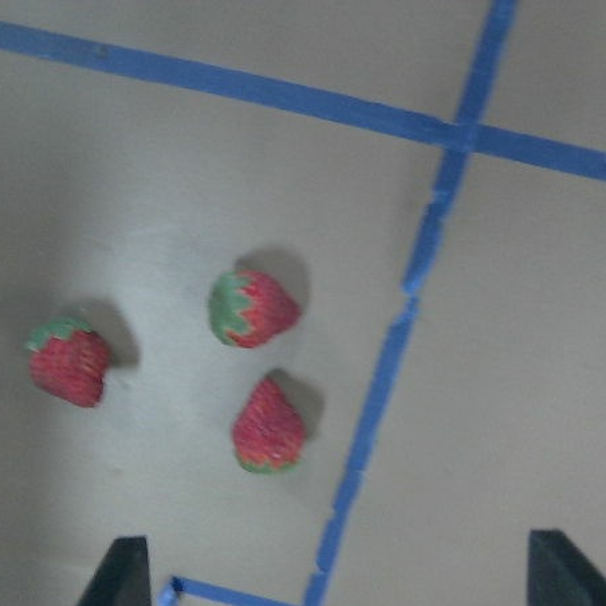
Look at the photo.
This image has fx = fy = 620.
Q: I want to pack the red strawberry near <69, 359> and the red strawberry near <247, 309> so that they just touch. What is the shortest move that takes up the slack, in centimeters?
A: 5.0 centimeters
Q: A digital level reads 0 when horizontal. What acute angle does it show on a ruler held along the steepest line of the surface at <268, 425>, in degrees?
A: 45 degrees
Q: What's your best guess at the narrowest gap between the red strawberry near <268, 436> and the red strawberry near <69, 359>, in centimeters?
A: 5.5 centimeters
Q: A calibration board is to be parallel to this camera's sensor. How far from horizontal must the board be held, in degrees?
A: 18 degrees
